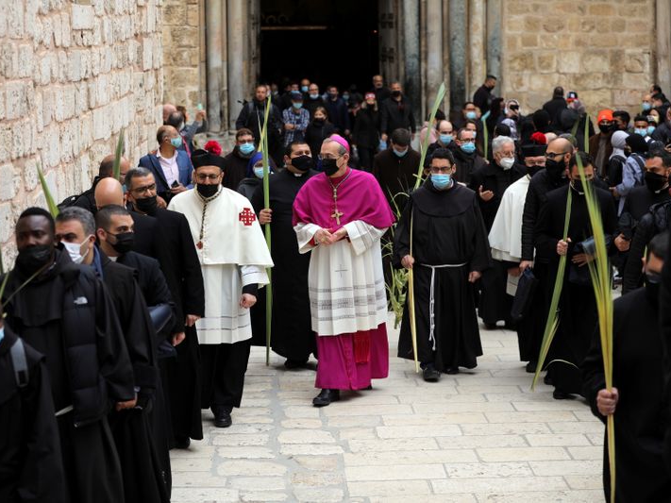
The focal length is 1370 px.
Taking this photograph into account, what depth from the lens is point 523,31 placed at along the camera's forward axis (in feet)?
72.6

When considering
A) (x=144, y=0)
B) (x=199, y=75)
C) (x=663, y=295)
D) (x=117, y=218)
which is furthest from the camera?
(x=199, y=75)

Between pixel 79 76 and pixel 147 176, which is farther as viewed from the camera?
pixel 79 76

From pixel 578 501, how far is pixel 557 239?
273 cm

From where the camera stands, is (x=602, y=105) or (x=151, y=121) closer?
(x=151, y=121)

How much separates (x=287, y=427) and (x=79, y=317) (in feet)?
11.3

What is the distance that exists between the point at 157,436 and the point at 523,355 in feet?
13.5

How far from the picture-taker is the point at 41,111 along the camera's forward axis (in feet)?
27.6

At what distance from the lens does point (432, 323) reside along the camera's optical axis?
9.95 meters

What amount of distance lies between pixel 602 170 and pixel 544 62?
7.09m

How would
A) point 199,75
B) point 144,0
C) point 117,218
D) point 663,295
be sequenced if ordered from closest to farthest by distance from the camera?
point 663,295
point 117,218
point 144,0
point 199,75

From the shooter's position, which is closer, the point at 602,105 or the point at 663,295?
the point at 663,295

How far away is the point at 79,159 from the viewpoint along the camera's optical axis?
31.8ft

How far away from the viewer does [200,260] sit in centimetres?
860

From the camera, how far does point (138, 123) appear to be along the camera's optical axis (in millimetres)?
13000

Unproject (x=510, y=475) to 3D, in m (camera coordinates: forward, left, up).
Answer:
(7.56, -0.96, -1.23)

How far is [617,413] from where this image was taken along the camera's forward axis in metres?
5.46

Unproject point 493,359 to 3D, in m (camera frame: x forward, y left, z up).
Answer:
(10.76, -1.24, -0.84)

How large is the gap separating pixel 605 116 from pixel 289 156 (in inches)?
254

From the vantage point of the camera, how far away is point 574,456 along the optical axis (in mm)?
7968

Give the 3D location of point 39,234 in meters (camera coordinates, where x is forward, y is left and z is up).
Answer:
(5.35, 1.15, 0.07)

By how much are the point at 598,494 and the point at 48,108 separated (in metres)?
4.11

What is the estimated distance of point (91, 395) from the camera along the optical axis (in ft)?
17.8
